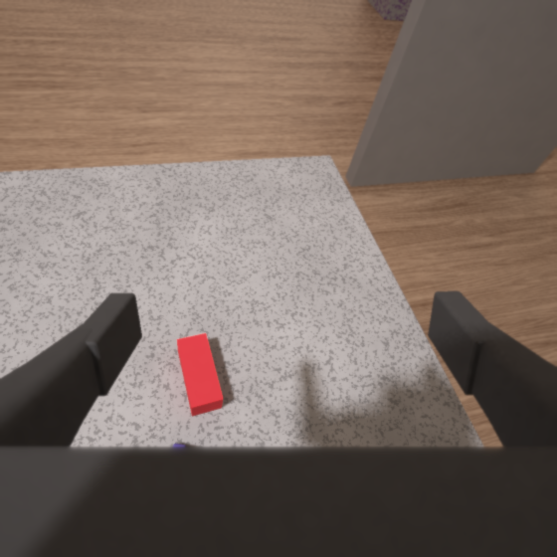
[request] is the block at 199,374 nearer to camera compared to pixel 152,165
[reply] yes
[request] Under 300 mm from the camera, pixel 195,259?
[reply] no
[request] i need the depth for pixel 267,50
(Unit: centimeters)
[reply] 203.5 cm
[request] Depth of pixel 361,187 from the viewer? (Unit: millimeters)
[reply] 1529 mm
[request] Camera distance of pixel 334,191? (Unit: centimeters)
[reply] 54.5 cm
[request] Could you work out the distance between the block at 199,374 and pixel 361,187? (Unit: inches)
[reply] 51.9 in
